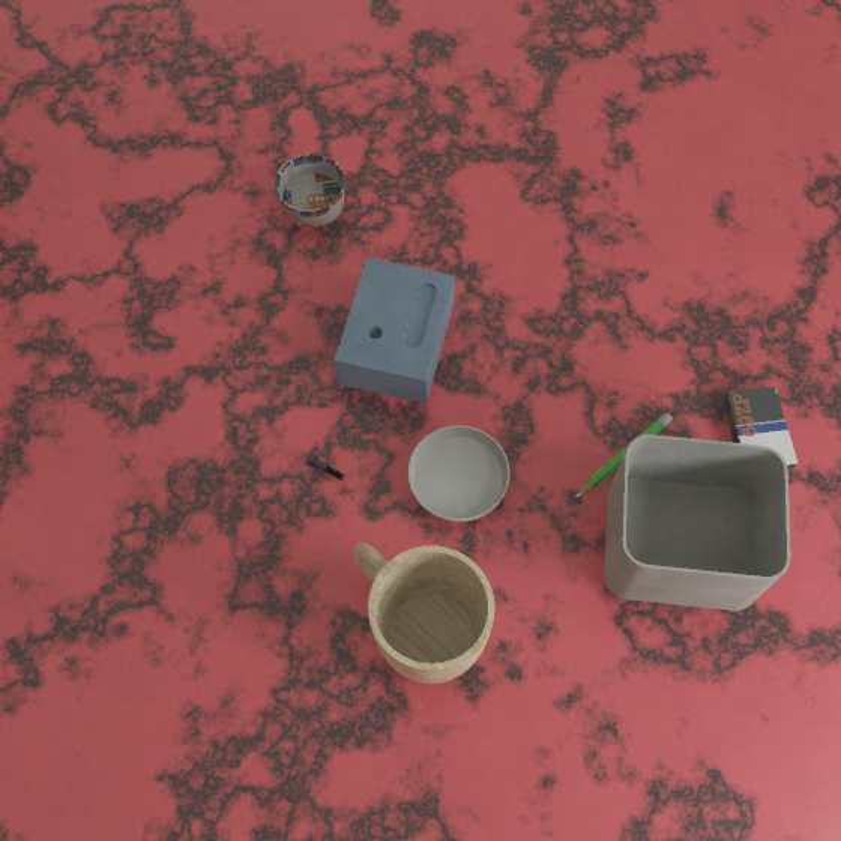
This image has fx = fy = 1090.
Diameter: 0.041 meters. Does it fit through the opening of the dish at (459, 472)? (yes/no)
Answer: Yes
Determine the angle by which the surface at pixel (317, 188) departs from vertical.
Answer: 90°
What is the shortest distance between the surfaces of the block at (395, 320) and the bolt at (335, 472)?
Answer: 0.067 meters
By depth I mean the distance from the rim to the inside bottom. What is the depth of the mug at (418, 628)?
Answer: 0.087 meters
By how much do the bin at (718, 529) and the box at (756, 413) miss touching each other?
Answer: 0.010 meters
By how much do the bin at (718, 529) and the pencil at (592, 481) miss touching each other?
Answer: 0.006 meters
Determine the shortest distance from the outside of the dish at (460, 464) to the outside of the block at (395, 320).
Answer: 0.031 meters
